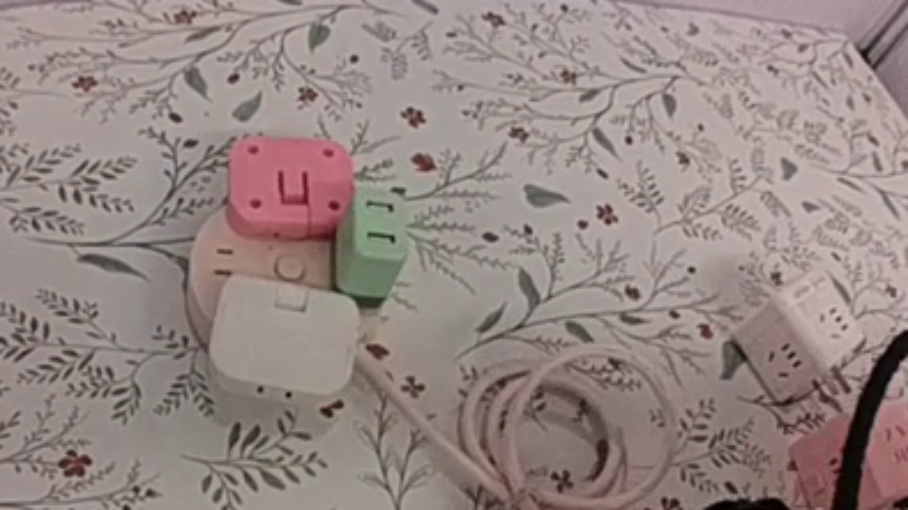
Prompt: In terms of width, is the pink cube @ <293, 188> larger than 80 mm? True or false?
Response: False.

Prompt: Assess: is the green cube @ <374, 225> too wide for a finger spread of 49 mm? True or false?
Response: False.

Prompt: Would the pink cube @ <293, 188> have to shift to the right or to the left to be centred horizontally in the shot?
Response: Right.

